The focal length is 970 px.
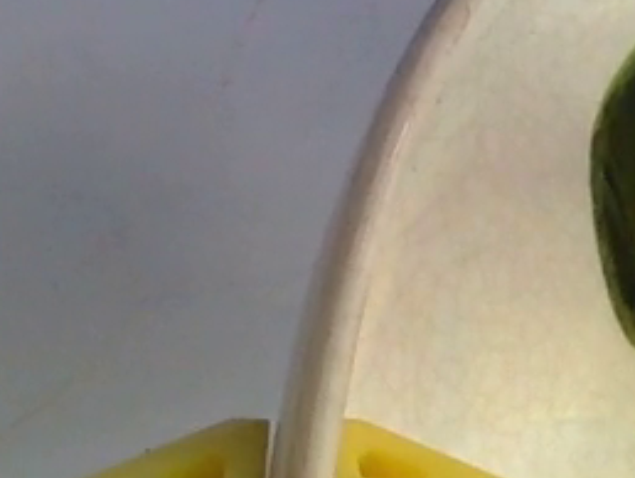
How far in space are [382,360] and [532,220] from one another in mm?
39

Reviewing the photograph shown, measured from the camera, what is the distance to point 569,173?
148 millimetres

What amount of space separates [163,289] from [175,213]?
0.018 meters

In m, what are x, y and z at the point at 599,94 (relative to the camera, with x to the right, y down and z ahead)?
(0.043, -0.022, 0.148)

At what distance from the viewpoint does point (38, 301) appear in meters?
0.197

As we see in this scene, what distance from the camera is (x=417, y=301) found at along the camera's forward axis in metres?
0.119

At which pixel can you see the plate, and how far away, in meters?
(525, 237), 0.139 meters

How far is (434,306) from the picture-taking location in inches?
4.82

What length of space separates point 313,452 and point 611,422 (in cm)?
10.1

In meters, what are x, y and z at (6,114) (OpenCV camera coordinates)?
(-0.063, -0.025, 0.191)

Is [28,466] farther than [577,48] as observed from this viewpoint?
Yes

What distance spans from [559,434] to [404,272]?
0.162 feet

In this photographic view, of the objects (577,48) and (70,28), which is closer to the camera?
(577,48)

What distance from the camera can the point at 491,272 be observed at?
133 mm

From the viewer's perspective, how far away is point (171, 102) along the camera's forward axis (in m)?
0.227

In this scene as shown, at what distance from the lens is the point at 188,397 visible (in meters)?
0.230

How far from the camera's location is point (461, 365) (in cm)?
12.9
